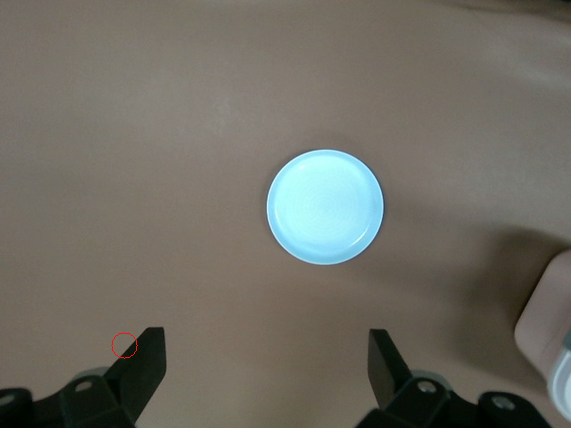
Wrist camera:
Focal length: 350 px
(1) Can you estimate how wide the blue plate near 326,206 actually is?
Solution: Somewhere near 18.8 centimetres.
